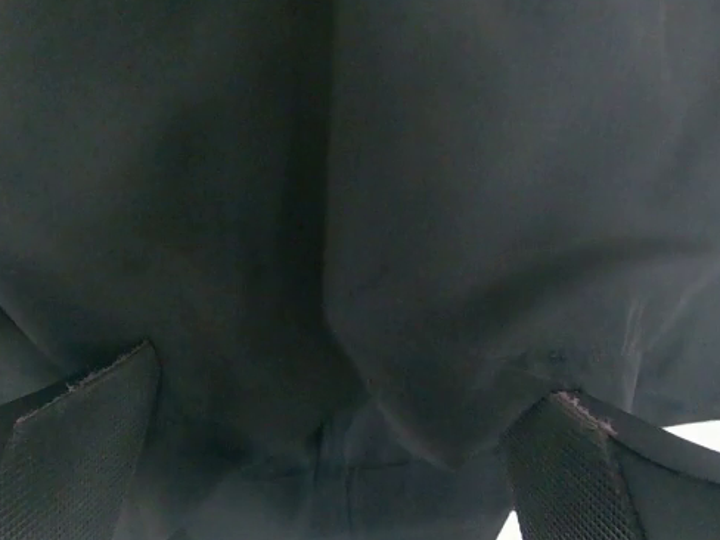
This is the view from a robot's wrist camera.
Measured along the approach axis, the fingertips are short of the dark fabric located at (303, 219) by 0.7 inches.
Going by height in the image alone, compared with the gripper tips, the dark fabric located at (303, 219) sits higher.
